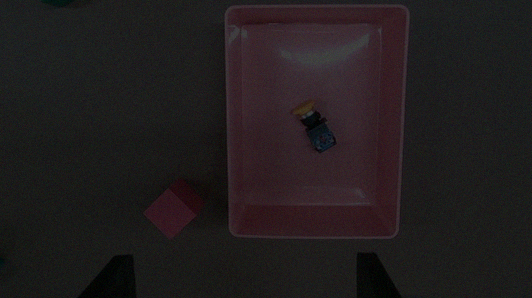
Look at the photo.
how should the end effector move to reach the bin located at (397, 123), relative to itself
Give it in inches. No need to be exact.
right: 7 in; up: 1 in; forward: 14 in
